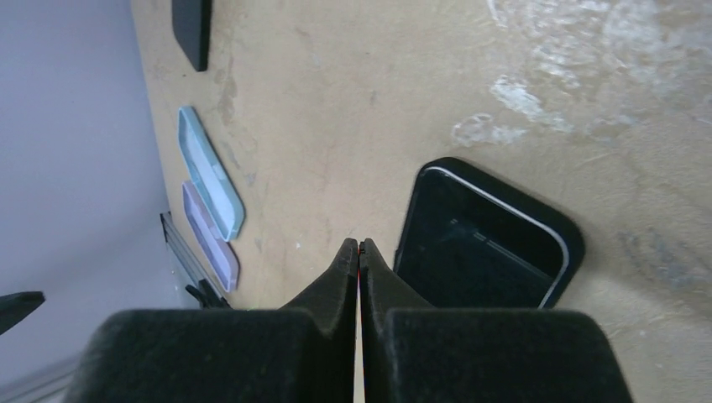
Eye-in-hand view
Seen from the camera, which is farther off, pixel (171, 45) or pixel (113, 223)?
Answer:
pixel (113, 223)
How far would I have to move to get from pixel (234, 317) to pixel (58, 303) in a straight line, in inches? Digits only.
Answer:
32.2
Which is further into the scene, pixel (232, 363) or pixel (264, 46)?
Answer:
pixel (264, 46)
